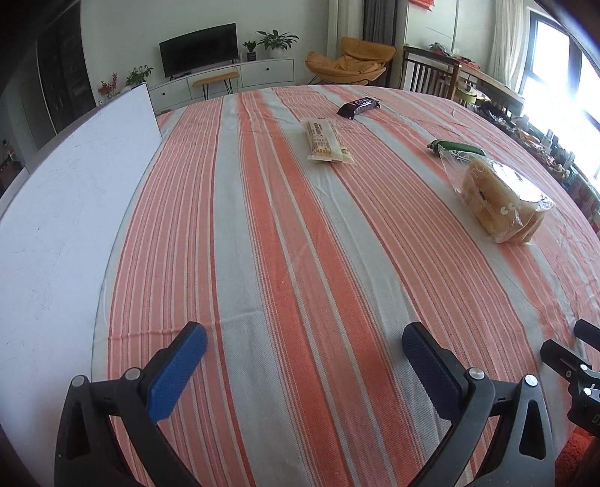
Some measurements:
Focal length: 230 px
How far off is pixel <177, 151> from whoever took this picture? Measure in cm. Digits only.
23.7
What distance separates pixel <420, 75> from pixel <199, 250>? Measure in cm. Digits only.
243.2
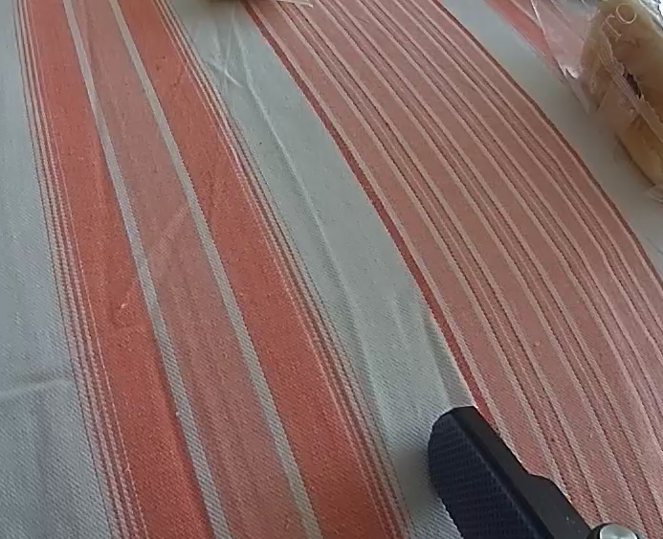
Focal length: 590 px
How far off is pixel <172, 489> from whoever took this picture? Measure in cm. Digits only.
10.5
What distance separates pixel <401, 243> from pixel <49, 216>? Measure in cm. Digits only.
8.9
